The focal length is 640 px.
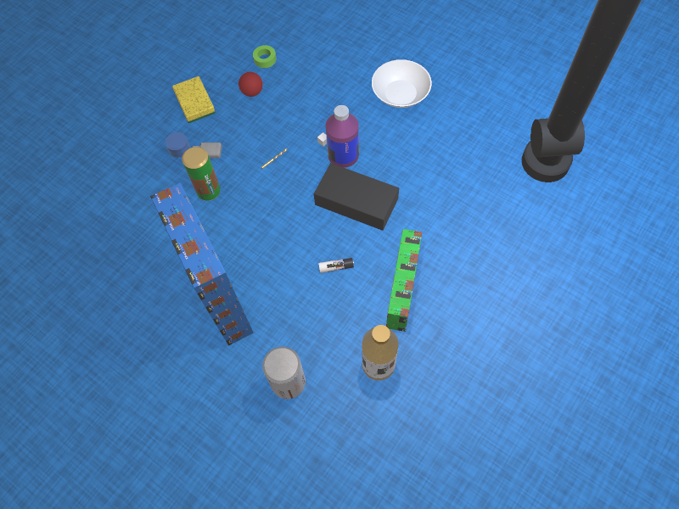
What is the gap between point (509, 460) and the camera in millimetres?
1140

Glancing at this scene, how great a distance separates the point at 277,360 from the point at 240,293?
0.235m

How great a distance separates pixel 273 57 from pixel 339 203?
46.1 cm

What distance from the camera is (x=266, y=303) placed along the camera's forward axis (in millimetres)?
1288

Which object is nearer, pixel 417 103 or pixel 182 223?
pixel 182 223

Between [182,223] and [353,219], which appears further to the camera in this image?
[353,219]

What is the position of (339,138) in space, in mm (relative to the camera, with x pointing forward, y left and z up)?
(1329, 1, 241)

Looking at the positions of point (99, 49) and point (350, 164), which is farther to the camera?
point (99, 49)

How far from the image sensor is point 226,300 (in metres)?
1.083

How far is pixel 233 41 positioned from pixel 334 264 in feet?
2.231

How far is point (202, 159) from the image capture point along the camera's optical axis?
1.285 meters

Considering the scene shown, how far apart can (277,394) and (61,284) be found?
521 mm

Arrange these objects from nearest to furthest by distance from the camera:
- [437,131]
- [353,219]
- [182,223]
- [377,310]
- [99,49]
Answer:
[182,223], [377,310], [353,219], [437,131], [99,49]

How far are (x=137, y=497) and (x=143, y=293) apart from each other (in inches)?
15.48

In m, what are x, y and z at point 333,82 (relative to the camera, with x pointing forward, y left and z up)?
(1.533, 0.015, 0.413)

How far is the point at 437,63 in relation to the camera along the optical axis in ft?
5.082

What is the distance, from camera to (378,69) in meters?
1.496

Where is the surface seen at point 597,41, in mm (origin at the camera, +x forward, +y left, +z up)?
(1049, -425, 349)

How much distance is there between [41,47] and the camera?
1614 mm

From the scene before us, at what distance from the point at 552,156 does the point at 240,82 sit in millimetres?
719

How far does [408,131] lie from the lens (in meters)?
1.462

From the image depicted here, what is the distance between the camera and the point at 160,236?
1.363m

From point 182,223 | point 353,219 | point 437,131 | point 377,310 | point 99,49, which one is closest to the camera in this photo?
point 182,223
